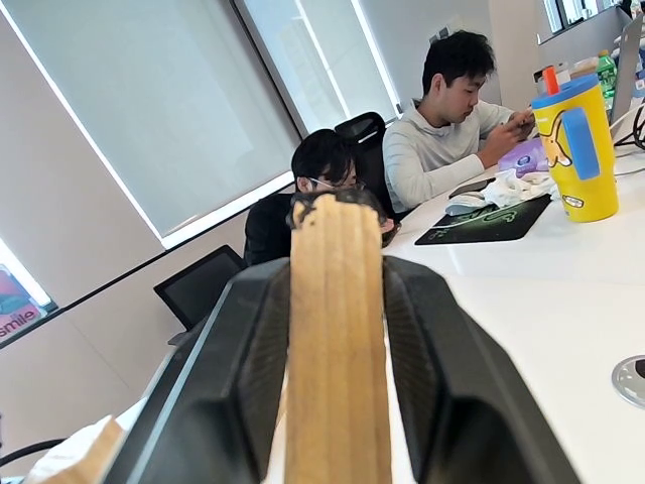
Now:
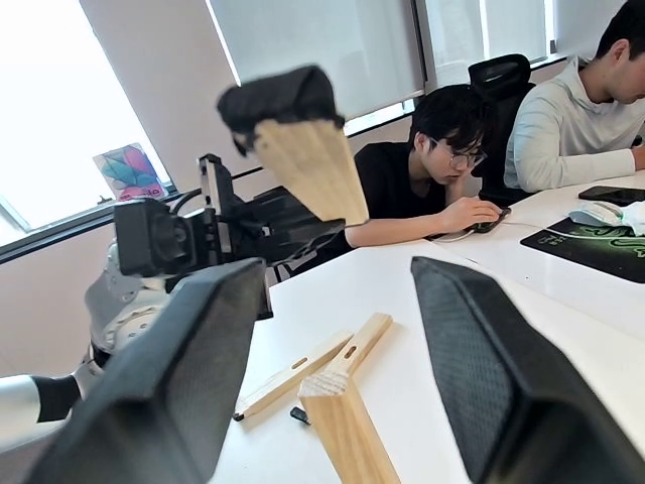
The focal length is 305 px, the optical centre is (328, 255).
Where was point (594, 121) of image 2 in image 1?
[442, 143]
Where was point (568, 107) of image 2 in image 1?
[419, 136]
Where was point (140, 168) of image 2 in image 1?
[7, 292]
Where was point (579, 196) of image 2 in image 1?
[449, 196]
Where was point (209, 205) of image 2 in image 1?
moved
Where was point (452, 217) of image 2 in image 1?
hidden
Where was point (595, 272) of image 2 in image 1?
[480, 244]
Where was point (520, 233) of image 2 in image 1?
[413, 237]
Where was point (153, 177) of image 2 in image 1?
[25, 299]
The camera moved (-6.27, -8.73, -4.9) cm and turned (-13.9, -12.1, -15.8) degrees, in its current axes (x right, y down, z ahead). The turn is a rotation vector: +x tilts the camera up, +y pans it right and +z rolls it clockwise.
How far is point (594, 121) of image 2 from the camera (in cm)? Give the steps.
Match in image 1: (442, 143)
Lens distortion: small
Without the rotation = (442, 143) rotated by (13.9, 12.1, 15.8) degrees = (591, 85)
Shift in y = 85 - 121 = -36 px
Pixels from centre = 85 - 255 = -170 px
Depth = (focal length · move down - pixels from centre · move ahead) / shift = (305 · (-8.73) - (-170) · (-4.9)) / (-36) = (-2662.65 - 833) / (-36) = -3495.65 / (-36) = 97.1 cm
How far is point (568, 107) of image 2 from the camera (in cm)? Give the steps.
Match in image 1: (419, 136)
Lens distortion: small
Without the rotation = (419, 136) rotated by (13.9, 12.1, 15.8) degrees = (563, 69)
Shift in y = 69 - 107 = -38 px
Pixels from centre = 69 - 255 = -186 px
Depth = (focal length · move down - pixels from centre · move ahead) / shift = (305 · (-8.73) - (-186) · (-4.9)) / (-38) = (-2662.65 - 911.4) / (-38) = -3574.05 / (-38) = 94.1 cm
